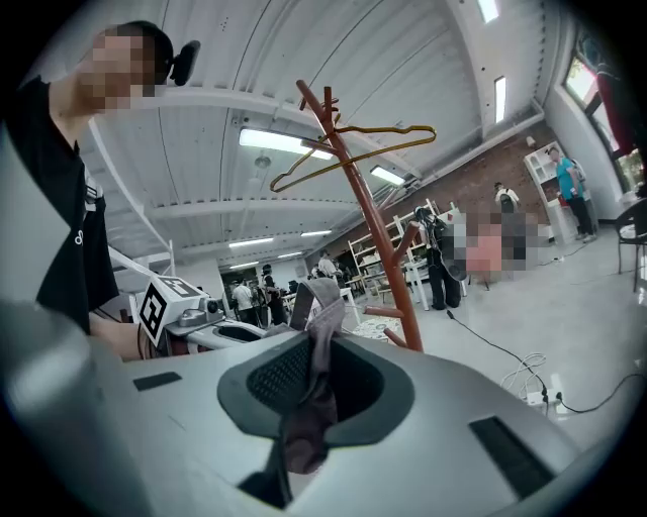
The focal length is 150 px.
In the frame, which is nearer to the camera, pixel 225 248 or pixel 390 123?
pixel 390 123

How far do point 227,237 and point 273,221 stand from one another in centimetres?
153.7

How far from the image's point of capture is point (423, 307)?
2283 millimetres

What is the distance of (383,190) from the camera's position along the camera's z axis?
4113 mm

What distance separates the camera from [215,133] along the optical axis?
1.273 metres

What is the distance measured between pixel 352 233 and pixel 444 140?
3.829m

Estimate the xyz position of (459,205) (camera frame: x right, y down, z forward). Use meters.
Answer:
(3.475, -1.296, 3.022)

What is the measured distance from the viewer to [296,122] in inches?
61.42

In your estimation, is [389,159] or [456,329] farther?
[389,159]

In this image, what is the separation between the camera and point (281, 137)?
143.9 cm

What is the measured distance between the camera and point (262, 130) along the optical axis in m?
1.255

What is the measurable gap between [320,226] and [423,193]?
3431mm

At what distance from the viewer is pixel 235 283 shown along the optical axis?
4.927 metres

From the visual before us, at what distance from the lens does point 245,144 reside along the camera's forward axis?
4.386 feet

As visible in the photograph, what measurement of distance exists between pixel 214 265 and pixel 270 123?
191.06 inches

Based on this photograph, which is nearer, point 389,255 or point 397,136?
point 389,255

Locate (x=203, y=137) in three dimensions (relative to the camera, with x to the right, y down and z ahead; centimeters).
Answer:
(-139.1, -138.7, 123.9)
